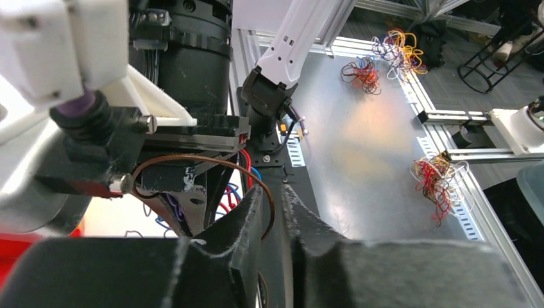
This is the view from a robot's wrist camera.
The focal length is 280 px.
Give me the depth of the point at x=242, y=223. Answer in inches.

About 4 inches

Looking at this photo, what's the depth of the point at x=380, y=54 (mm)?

About 844 millimeters

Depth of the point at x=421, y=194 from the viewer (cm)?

About 62 centimeters

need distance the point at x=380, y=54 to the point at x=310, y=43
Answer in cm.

About 56 centimeters

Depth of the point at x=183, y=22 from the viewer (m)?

About 0.13 meters

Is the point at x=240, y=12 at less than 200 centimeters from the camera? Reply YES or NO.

YES

